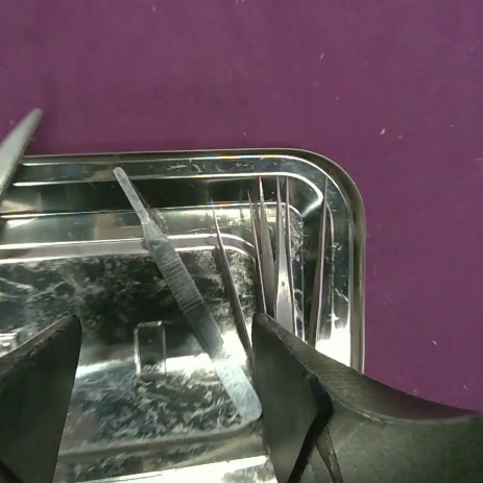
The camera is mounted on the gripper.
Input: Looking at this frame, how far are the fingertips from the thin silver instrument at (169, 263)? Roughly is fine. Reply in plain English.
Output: Distance is 3 centimetres.
